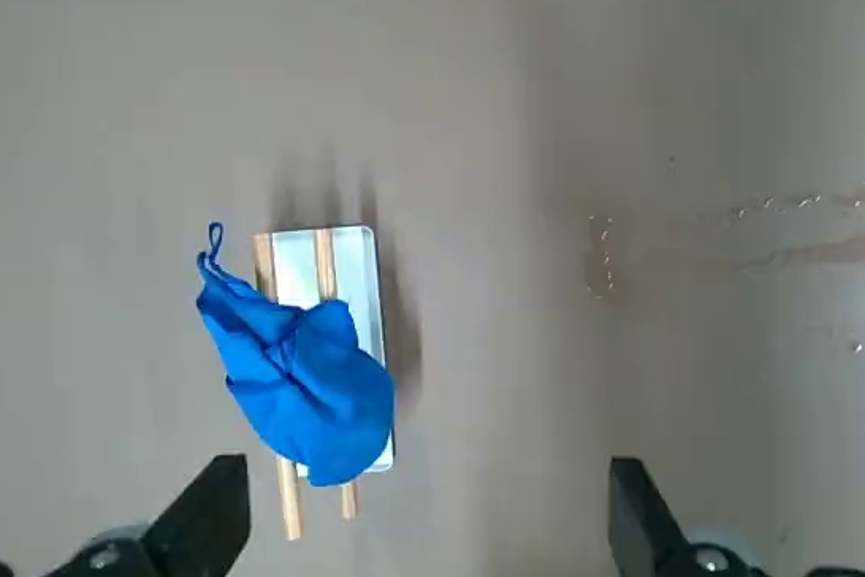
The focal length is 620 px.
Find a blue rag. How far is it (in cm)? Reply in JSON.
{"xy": [312, 393], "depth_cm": 45.0}
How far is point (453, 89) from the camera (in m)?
0.584
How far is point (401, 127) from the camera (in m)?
0.586
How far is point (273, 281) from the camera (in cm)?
57.1
